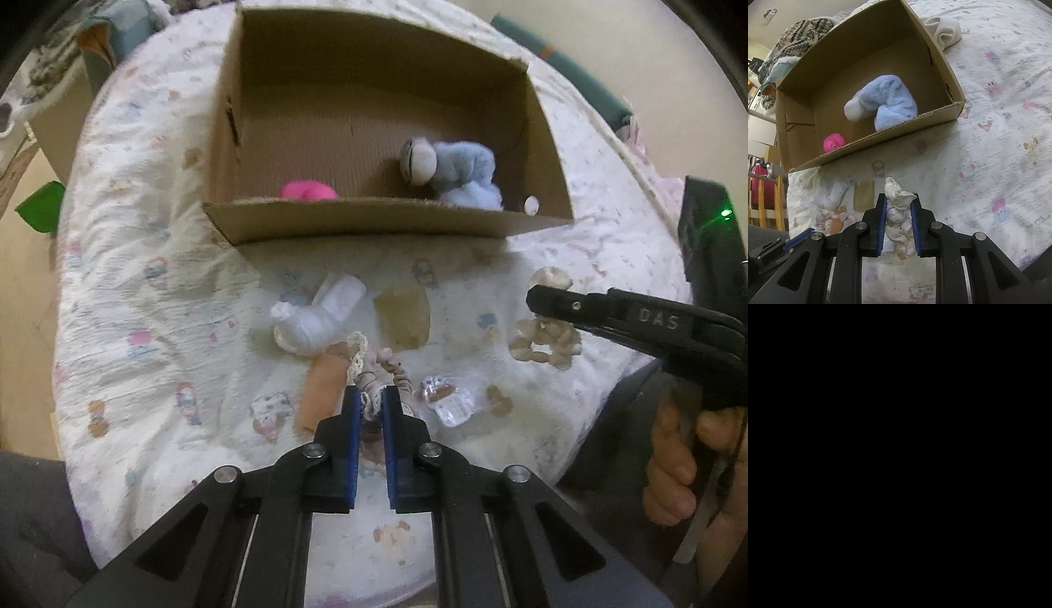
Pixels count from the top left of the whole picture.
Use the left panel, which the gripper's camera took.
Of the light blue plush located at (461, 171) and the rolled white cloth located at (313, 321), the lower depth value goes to the rolled white cloth.
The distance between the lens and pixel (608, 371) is 23cm.
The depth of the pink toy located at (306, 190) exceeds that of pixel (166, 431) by 5cm.
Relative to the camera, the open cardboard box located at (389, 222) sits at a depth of 19cm.
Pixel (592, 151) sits 50cm from the camera.
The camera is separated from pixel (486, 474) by 7cm.
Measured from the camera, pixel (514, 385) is 21cm away.
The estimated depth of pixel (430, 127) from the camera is 26cm.
